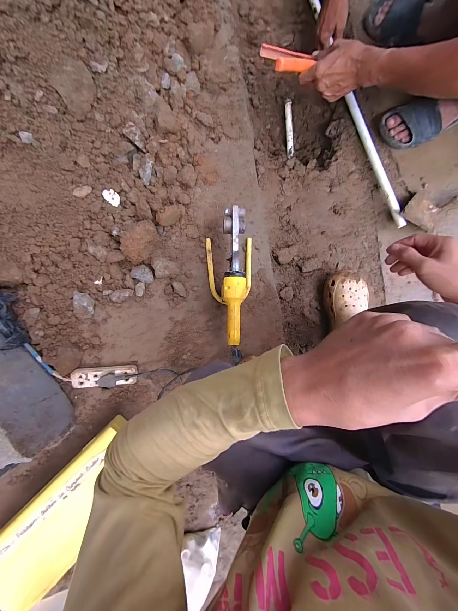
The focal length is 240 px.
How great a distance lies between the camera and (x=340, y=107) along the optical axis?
0.674 m

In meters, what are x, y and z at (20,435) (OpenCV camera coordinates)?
(-0.370, 0.230, 0.418)

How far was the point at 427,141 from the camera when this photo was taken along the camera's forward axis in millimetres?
621

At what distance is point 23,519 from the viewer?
489 mm

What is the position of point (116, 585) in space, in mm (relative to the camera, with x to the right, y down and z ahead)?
(-89, 221, 186)

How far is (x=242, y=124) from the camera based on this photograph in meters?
0.613

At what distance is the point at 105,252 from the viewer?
22.11 inches

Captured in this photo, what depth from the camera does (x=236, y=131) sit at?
608 mm

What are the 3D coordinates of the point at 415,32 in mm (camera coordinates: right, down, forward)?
(460, -672, 581)

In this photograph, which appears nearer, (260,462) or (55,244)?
(260,462)

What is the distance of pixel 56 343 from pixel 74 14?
2.087 feet

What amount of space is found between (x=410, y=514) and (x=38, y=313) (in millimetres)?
723

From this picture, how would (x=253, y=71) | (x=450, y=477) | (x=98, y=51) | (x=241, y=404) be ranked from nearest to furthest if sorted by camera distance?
(x=241, y=404) < (x=450, y=477) < (x=98, y=51) < (x=253, y=71)

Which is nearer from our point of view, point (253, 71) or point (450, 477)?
point (450, 477)

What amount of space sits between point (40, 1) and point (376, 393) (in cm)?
74.4

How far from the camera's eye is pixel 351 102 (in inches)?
25.11

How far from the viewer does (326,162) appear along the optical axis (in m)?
0.664

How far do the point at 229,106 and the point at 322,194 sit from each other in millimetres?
333

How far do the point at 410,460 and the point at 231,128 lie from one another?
29.68 inches

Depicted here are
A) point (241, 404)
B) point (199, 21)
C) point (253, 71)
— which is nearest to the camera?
point (241, 404)

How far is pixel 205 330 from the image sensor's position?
636mm

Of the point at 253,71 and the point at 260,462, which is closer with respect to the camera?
the point at 260,462

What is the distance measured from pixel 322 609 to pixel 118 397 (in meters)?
0.562
